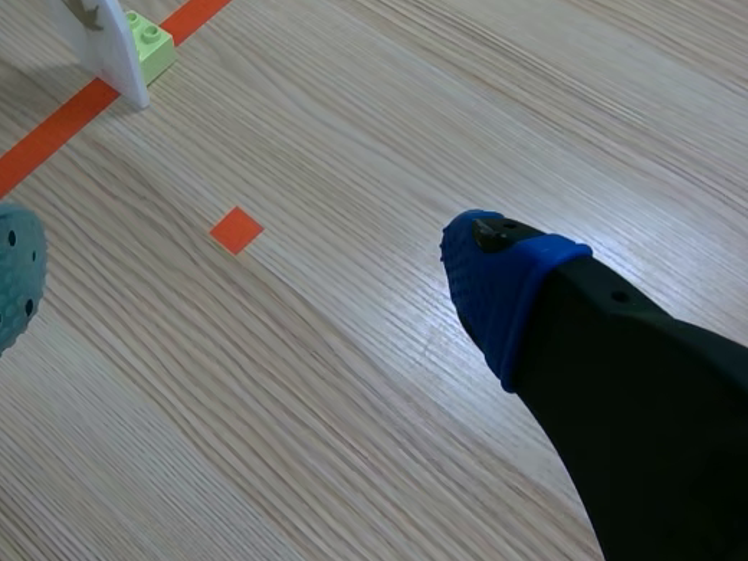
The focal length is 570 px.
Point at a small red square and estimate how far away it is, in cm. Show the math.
Pixel: (238, 229)
Edges: (222, 245), (249, 217)
Apparent size = sqrt((249 - 222)^2 + (245 - 217)^2) = 39 px
Real size: about 2.0 cm
Distance = focal length * real size / apparent size = 570 * 2.0 / 39 = 29.2 cm
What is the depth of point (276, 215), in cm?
29.1
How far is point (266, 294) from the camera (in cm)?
27.3
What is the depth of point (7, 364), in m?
0.26
